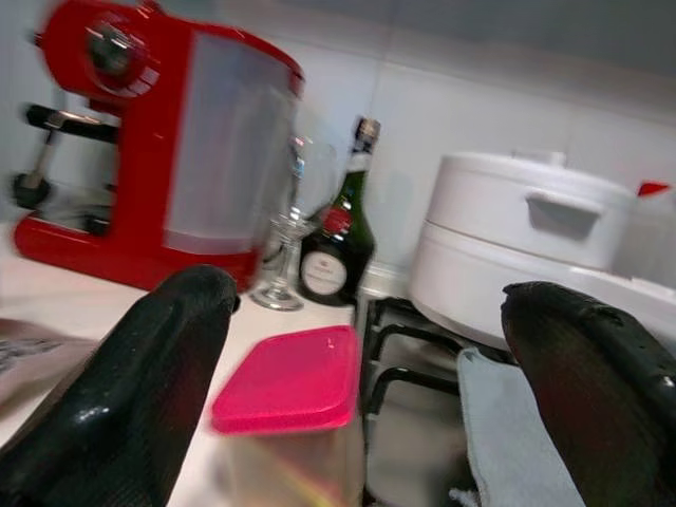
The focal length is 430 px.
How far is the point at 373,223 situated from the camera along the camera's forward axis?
2.128 ft

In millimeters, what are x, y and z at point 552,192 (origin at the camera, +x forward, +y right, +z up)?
(357, 181, 47)

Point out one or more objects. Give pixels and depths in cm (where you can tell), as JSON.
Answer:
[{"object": "dark bottle", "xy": [338, 238], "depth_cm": 53.4}, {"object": "red coffee machine", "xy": [160, 158], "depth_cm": 43.7}, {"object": "wine glass", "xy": [290, 226]}, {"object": "container", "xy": [290, 383], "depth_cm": 19.5}]

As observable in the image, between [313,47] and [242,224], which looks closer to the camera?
[242,224]

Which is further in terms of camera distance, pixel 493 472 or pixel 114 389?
pixel 493 472

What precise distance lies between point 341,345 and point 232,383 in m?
0.060

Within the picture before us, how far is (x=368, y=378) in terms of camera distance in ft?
1.162

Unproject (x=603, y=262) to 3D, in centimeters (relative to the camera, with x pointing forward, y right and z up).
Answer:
(37.9, 23.8, -1.2)

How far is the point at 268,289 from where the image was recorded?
0.520 metres

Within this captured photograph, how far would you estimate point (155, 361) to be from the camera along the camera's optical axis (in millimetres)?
62

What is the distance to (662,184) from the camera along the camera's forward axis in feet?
1.806

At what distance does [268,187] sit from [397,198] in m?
0.214

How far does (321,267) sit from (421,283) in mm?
144

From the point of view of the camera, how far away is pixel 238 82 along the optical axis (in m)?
0.432

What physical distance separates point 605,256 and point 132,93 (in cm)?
47.7

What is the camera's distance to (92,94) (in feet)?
1.424

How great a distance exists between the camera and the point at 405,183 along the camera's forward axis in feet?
2.083

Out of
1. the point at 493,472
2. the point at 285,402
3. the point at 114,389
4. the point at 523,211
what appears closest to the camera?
the point at 114,389
